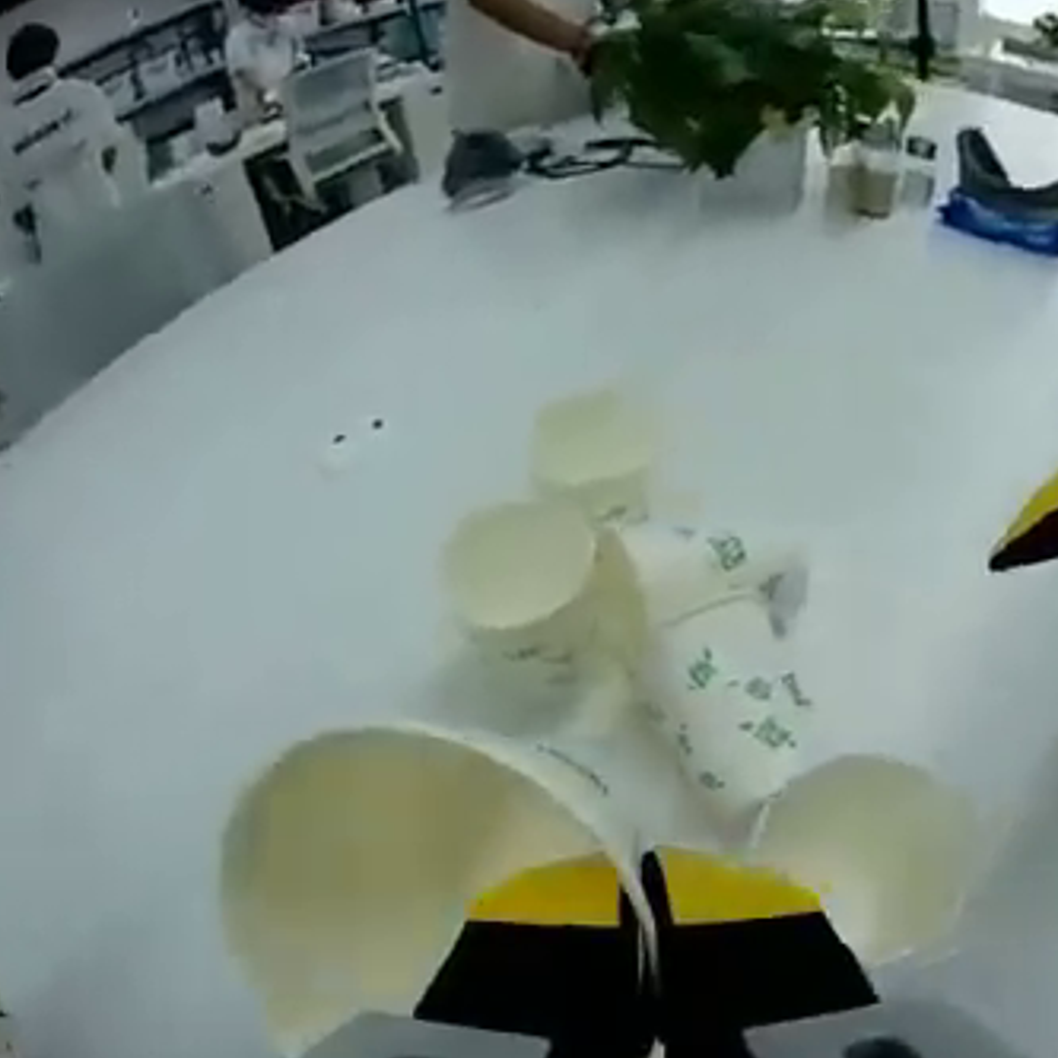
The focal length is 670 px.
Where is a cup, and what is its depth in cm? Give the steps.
Pixel: (592, 440)
Edges: (532, 455), (649, 455)
Span in pixels = 649 − 532 = 117 px
True span ≈ 6.1 cm
Depth = focal length × true span ÷ span in pixels = 670 × 6.1 ÷ 117 = 34.9 cm
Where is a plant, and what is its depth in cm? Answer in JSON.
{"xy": [713, 74], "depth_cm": 58.7}
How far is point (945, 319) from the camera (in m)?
0.546
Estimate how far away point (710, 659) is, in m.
0.268
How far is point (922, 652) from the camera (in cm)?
32.6
